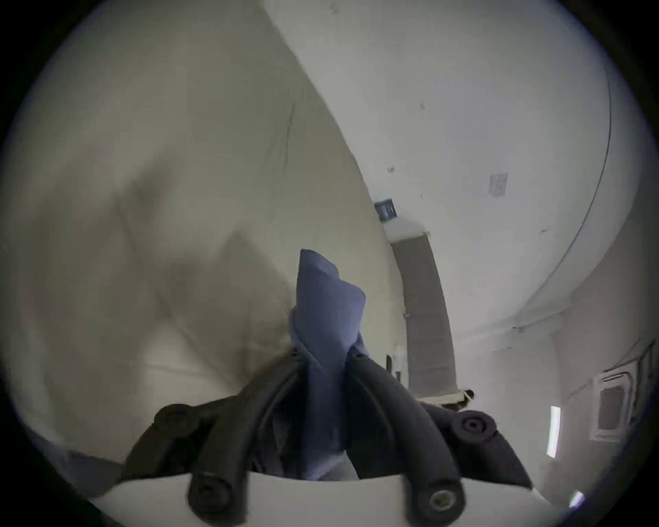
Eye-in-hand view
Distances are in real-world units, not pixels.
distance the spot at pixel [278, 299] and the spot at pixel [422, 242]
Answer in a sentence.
A string stretched from the spot at pixel [278, 299] to the spot at pixel [422, 242] would measure 141.0 centimeters.
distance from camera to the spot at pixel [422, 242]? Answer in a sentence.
The distance from the camera to the spot at pixel [422, 242] is 138.5 centimeters.
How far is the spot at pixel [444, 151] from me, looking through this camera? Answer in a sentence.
The spot at pixel [444, 151] has a depth from the camera of 91.0 centimeters.
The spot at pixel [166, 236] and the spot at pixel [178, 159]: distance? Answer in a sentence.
The real-world distance between the spot at pixel [166, 236] and the spot at pixel [178, 159] is approximately 7.4 centimeters.
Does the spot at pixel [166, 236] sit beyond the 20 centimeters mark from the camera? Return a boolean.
false
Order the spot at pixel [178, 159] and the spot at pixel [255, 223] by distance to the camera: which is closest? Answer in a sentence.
Between the spot at pixel [178, 159] and the spot at pixel [255, 223], the lens is nearest to the spot at pixel [178, 159].
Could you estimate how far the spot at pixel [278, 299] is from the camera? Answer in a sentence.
The estimated depth of the spot at pixel [278, 299] from the camera is 22.7 centimeters.
